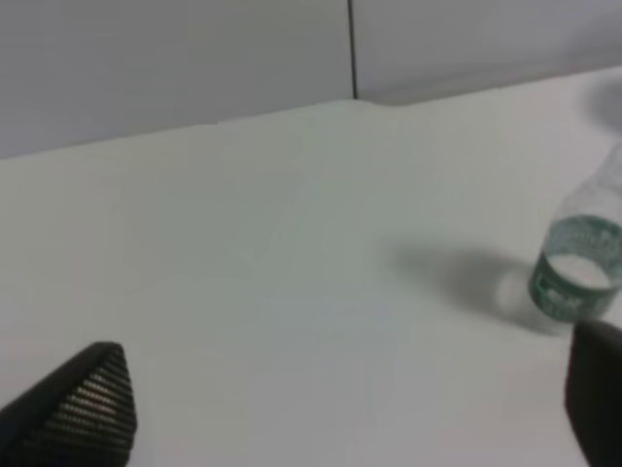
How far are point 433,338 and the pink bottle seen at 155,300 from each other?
not in the image
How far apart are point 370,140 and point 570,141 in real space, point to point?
179 millimeters
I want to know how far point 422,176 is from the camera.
513 millimeters
